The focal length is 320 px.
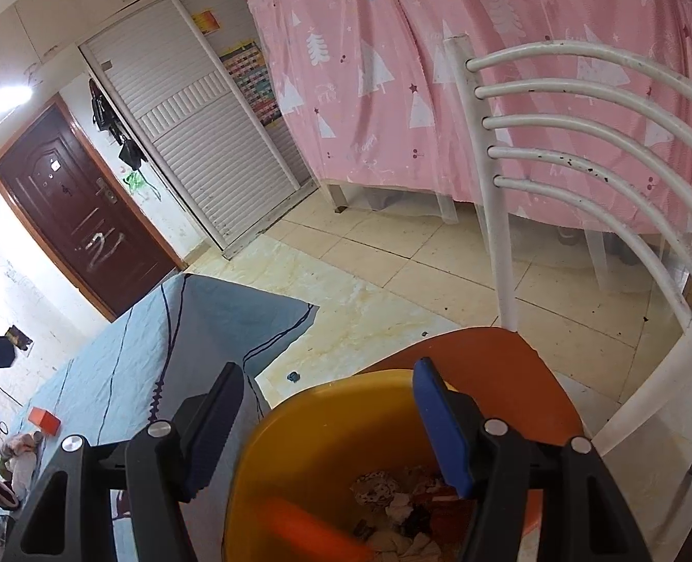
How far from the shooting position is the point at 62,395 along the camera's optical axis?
0.890 ft

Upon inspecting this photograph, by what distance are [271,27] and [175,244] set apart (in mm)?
1972

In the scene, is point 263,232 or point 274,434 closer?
point 274,434

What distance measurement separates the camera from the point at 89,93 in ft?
5.12

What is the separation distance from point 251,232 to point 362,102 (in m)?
1.38

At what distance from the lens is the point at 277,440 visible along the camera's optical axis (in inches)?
10.92

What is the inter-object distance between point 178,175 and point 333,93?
1.20 meters

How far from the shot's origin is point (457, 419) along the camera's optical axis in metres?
0.08

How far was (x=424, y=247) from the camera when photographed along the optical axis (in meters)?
1.40

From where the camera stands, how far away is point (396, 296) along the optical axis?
4.144 ft

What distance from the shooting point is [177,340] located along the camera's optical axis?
0.830ft

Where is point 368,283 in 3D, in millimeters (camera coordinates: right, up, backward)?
(101, -10, -1392)

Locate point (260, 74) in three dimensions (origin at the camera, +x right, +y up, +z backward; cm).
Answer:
(-61.3, 156.0, -195.2)

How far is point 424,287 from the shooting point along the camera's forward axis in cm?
122.7

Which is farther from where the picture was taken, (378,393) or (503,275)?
(503,275)

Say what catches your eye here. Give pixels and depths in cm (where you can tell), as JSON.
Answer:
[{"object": "yellow bin", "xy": [272, 451], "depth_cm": 27.3}, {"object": "orange chair seat", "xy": [504, 348], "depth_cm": 45.4}, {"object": "light blue printed cloth", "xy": [143, 358], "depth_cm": 23.2}, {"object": "dark door", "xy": [76, 204], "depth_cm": 185.4}, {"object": "white sliding wardrobe", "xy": [200, 141], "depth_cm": 183.9}, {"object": "small orange box", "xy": [44, 420]}]

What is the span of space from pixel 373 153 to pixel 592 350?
1.18 metres
